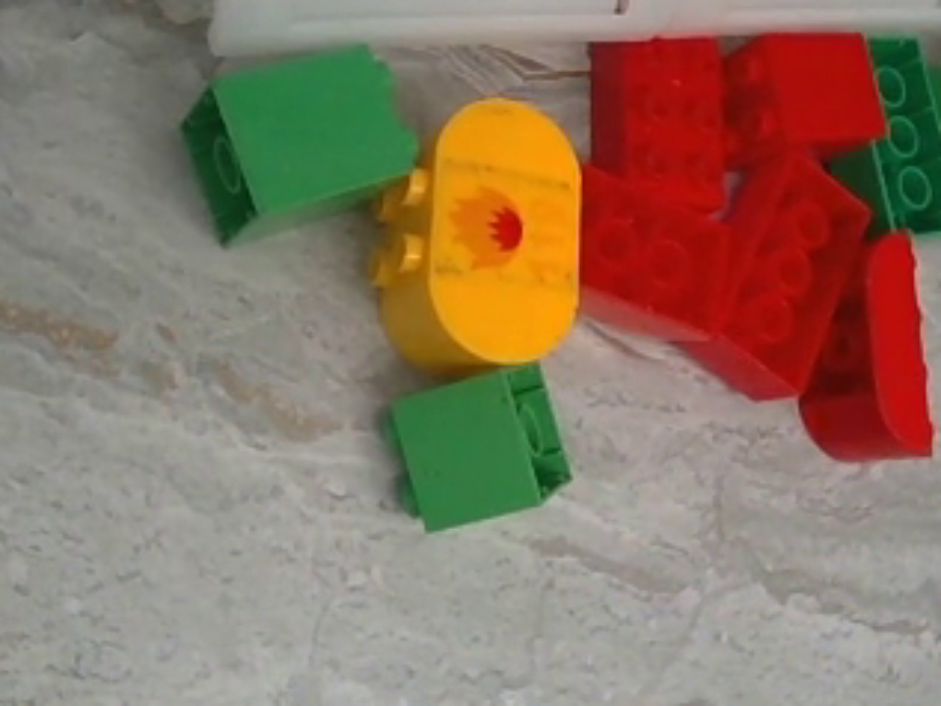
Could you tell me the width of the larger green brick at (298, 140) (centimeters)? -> 3.4 cm.
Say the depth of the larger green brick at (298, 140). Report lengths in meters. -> 0.251 m.
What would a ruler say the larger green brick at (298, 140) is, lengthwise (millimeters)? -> 48 mm.
